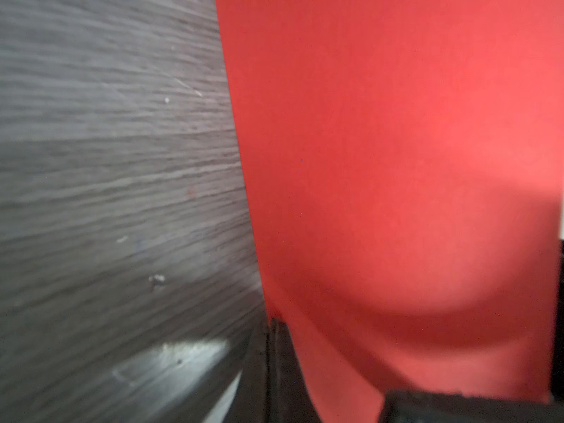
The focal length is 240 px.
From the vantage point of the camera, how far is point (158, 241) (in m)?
0.07

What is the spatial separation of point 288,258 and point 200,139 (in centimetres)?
4.8

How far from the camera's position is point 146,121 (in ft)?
0.20

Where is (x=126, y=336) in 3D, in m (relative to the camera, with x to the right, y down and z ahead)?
(-0.042, 0.032, 0.062)

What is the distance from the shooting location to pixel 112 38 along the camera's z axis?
0.178 feet

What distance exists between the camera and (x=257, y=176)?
8.3cm

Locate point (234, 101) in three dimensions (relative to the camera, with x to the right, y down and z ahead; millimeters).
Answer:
(-16, -35, 79)

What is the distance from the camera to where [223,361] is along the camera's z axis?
0.281 feet

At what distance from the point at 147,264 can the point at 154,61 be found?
0.05 m

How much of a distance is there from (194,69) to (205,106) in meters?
0.01

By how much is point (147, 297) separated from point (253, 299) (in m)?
0.04

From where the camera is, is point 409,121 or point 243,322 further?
point 243,322

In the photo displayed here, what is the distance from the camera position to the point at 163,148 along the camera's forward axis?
65 millimetres

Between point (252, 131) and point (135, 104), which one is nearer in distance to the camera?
point (135, 104)

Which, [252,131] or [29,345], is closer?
[29,345]

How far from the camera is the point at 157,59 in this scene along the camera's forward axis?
62 mm

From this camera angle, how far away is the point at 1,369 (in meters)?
0.05

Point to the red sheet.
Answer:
(398, 184)
